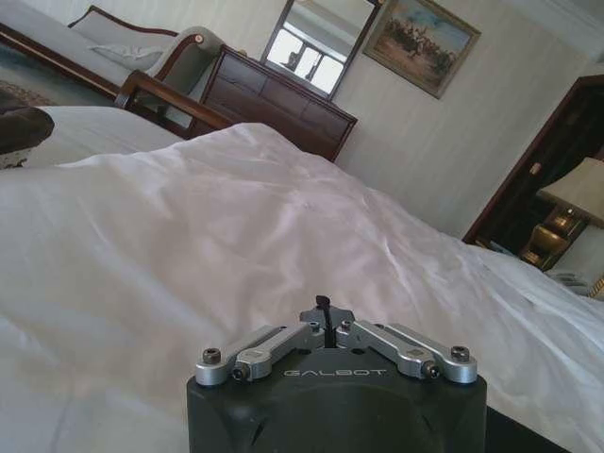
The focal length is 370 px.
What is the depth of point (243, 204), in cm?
51.4
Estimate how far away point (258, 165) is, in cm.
80.0
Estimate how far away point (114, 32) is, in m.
2.98
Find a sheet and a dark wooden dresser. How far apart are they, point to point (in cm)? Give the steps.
Sheet: pixel (143, 259), depth ≈ 27.6 cm
Dark wooden dresser: pixel (243, 90), depth ≈ 282.2 cm
Difference across the image ≈ 114.1 cm
Depth difference = 282.2 - 27.6 = 254.6 cm
Distance = √(difference across the image² + depth difference²) = √(114.1² + 254.6²) = 279.0 cm
